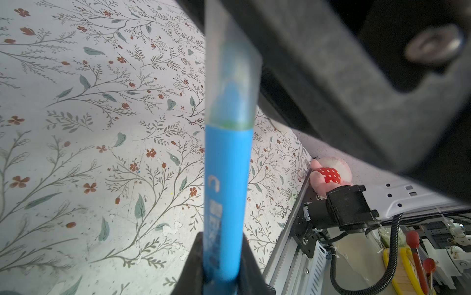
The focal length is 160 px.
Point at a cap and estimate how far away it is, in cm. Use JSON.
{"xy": [230, 76], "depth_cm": 4.4}
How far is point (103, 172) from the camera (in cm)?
23.0
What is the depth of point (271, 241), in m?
0.343
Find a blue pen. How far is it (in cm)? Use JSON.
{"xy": [227, 184], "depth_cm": 5.2}
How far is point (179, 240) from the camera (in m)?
0.246
